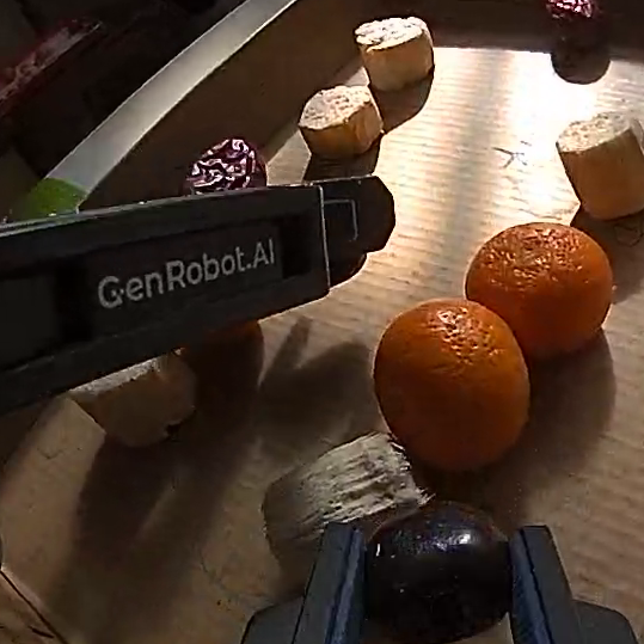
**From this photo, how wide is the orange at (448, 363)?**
0.032 m

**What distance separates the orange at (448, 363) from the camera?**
0.145 m

